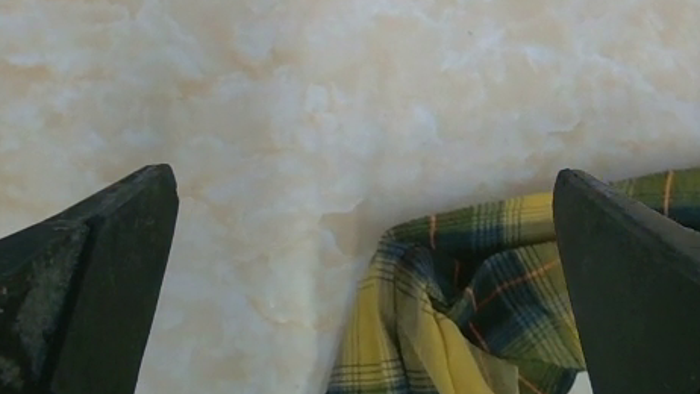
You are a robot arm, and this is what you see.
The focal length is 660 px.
Distance from the fingertips to the yellow-black plaid sleeve: 15.4 cm.
